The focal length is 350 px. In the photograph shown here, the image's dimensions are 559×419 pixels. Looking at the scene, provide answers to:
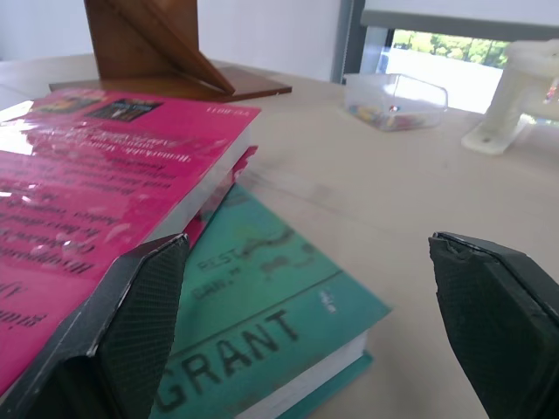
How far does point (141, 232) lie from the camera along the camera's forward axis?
113 millimetres

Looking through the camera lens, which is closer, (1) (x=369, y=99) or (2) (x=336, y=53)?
(1) (x=369, y=99)

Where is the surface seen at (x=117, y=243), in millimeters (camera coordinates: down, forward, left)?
(11, 108, 50)

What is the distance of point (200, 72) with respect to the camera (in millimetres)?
467

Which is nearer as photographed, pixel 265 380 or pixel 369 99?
pixel 265 380

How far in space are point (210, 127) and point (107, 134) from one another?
0.198 feet

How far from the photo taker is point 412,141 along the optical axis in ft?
1.25

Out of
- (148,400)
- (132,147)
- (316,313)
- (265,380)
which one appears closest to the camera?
(148,400)

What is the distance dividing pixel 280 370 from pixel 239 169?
0.442 ft

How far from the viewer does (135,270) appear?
0.07 metres

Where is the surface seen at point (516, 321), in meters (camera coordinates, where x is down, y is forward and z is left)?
(0.020, 0.062, -0.044)

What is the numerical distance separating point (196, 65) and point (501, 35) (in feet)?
1.86

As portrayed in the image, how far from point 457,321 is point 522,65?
381 mm

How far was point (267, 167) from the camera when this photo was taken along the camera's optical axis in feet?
0.99

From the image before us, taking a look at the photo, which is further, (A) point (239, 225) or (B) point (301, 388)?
(A) point (239, 225)

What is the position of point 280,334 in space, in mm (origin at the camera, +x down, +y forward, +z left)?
(45, 123, -2)

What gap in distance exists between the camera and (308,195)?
26.4 cm

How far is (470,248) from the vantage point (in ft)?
0.26

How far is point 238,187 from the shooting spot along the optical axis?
0.701 ft

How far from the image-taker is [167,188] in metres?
0.14

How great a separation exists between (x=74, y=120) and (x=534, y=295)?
0.725 ft

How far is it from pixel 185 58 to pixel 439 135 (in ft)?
1.11

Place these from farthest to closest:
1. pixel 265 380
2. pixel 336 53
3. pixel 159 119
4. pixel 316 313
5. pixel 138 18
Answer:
pixel 336 53, pixel 138 18, pixel 159 119, pixel 316 313, pixel 265 380
